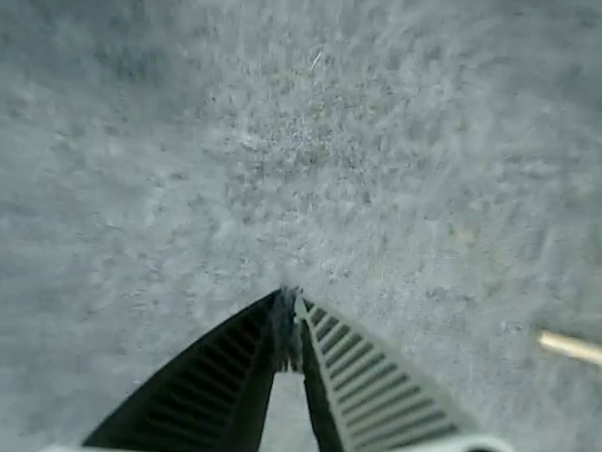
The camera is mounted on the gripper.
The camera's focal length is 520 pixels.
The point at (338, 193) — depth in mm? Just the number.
178
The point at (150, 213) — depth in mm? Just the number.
184
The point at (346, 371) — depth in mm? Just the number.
101
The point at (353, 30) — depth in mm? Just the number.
159
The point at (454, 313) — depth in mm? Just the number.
192
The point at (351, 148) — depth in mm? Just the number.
172
